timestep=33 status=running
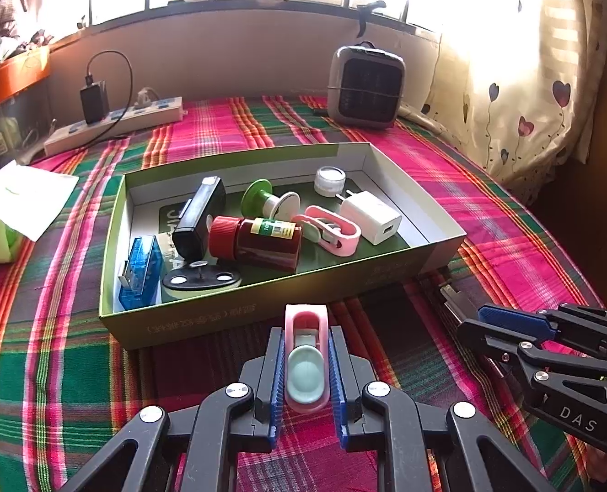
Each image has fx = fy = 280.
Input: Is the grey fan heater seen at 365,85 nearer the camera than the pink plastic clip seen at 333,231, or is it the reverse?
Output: The pink plastic clip.
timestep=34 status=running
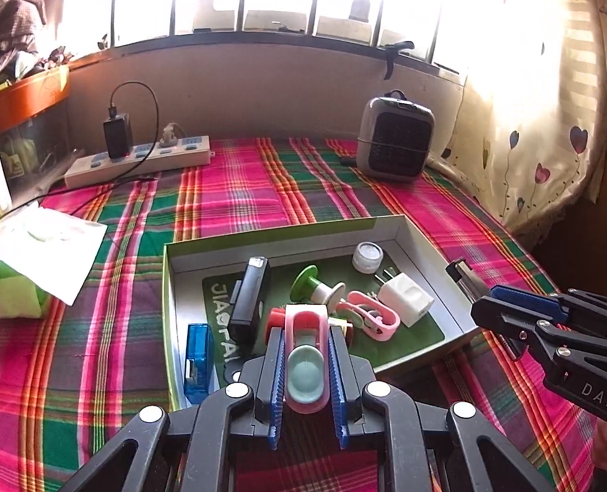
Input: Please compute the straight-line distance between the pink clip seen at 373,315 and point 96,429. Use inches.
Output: 9.0 inches.
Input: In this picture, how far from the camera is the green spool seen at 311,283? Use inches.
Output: 8.4 inches.
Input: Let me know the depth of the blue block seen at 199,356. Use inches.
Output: 6.3 inches.
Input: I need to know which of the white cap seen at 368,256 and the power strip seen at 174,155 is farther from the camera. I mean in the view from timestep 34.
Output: The power strip.
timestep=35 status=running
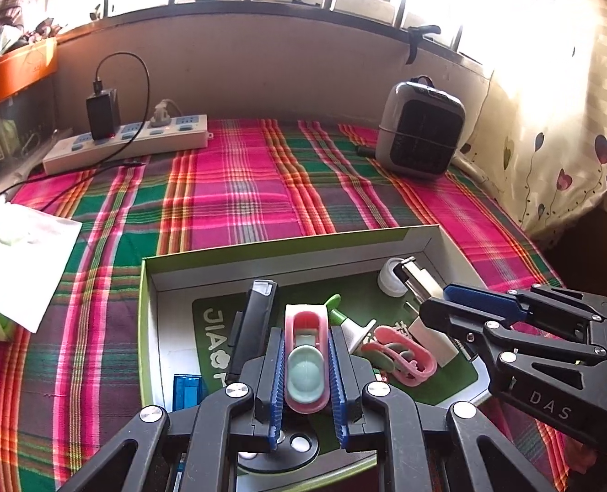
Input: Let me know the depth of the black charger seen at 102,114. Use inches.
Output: 11.0 inches.
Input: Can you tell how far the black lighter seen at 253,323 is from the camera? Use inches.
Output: 5.9 inches.
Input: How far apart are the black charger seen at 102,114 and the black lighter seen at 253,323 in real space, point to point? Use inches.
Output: 14.0 inches.
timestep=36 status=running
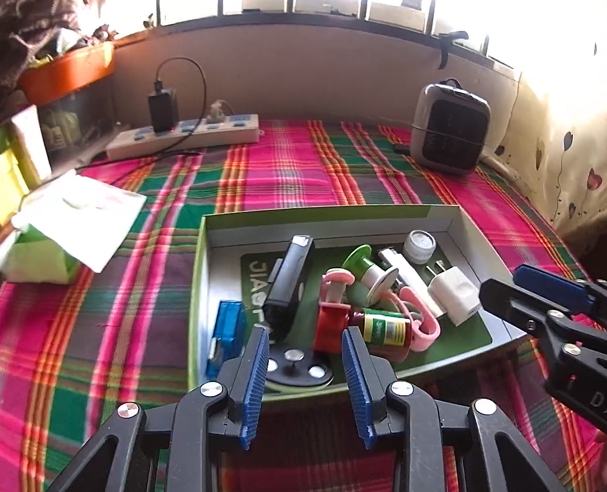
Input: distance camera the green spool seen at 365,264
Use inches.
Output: 7.8 inches.
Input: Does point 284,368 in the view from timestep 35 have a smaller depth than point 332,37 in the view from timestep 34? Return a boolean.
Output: True
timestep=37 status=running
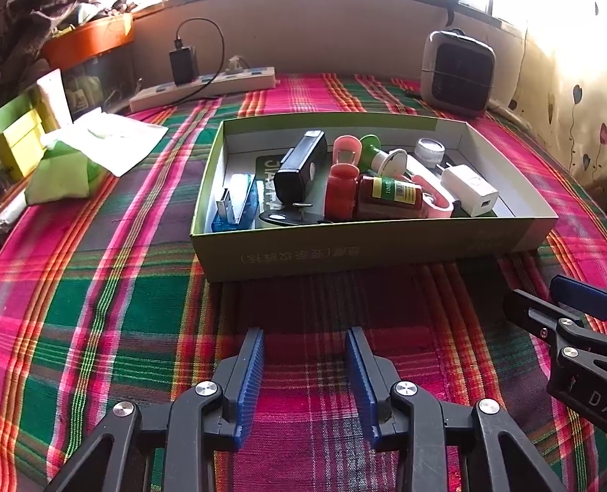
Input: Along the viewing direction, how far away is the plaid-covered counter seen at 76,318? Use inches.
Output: 5.1 inches.
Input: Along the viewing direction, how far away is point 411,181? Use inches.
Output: 8.0 inches.
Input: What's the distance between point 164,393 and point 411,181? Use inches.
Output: 8.4 inches.
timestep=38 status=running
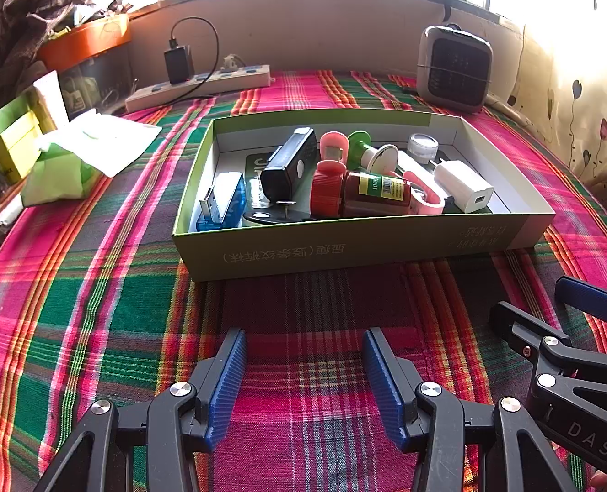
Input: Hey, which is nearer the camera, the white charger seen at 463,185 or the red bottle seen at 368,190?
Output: The red bottle.
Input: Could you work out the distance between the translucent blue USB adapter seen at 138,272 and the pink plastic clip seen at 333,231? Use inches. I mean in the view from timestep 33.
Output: 5.1 inches.
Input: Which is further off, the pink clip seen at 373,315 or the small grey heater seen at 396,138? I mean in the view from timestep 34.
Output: The small grey heater.
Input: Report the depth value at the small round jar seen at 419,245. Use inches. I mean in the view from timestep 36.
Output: 9.0 inches.
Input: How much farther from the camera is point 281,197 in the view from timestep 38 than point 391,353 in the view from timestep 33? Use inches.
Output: 1.2 inches.
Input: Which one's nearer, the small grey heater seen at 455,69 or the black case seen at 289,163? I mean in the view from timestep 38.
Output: The black case.
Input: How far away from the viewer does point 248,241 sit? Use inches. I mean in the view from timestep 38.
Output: 5.0 inches.
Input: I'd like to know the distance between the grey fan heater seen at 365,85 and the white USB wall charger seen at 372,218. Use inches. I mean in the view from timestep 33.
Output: 11.3 inches.
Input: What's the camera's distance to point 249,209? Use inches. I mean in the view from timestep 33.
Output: 8.0 inches.
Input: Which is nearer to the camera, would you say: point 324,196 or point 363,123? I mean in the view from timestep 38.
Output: Point 324,196.
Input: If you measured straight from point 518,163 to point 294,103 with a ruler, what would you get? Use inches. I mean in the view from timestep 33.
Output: 20.1 inches.
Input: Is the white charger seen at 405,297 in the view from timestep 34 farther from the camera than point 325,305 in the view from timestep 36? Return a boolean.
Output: True
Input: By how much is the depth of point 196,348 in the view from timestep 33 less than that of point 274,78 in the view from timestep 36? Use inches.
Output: 13.9 inches.
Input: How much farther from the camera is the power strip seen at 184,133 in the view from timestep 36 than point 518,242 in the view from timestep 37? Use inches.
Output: 9.0 inches.
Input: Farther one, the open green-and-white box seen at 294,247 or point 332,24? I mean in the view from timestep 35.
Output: Point 332,24.
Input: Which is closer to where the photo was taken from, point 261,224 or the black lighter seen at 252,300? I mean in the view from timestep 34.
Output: The black lighter seen at 252,300.
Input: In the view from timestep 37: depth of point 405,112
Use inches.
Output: 13.5 inches.
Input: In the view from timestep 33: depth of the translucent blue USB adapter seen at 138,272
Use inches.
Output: 5.8 inches.
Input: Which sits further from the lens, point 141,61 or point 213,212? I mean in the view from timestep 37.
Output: Point 141,61.
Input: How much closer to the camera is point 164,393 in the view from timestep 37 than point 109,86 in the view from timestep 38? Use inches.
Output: 13.3 inches.
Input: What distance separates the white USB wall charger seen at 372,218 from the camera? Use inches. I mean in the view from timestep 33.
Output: 8.2 inches.
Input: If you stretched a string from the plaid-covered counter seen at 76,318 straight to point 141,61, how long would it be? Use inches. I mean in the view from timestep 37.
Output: 25.9 inches.
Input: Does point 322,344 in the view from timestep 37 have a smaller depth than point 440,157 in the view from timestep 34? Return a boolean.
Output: True
